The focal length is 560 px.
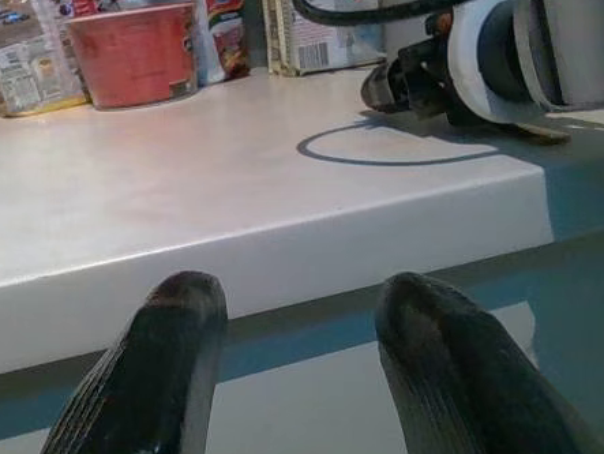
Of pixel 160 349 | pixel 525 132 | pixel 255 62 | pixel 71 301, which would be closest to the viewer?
pixel 160 349

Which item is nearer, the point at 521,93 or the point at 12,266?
the point at 12,266

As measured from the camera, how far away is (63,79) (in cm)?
57.6

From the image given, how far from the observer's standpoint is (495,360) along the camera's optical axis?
7.0 centimetres

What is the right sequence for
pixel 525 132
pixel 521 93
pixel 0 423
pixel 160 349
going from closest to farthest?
pixel 160 349, pixel 0 423, pixel 521 93, pixel 525 132

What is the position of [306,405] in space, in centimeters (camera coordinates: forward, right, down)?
(26.2, 0.2, 8.5)

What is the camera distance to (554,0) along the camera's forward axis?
0.204 meters

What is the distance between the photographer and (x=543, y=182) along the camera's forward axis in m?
0.239

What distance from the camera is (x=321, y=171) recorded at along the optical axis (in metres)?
0.269

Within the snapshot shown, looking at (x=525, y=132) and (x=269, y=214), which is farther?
(x=525, y=132)

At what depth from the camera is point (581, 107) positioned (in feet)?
0.701

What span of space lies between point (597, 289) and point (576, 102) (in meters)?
0.118

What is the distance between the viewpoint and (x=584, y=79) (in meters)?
0.207

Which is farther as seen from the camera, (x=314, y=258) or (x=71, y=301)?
(x=314, y=258)

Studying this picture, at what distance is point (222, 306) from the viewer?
10.0 cm

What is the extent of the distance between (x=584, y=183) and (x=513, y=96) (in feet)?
0.161

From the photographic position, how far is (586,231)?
0.838ft

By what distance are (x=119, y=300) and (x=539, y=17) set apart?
0.187 meters

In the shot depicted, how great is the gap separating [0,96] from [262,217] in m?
0.467

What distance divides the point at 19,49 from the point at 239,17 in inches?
9.17

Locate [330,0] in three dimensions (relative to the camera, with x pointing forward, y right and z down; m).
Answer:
(0.555, 0.027, -0.223)

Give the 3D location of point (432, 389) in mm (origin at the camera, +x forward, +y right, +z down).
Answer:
(77, 18, 22)

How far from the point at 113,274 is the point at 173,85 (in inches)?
14.65
